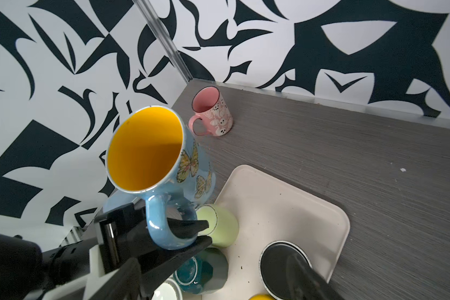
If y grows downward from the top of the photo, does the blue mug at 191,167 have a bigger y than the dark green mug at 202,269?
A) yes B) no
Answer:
B
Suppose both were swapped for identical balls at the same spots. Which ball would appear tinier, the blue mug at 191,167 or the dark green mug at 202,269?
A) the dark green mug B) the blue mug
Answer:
A
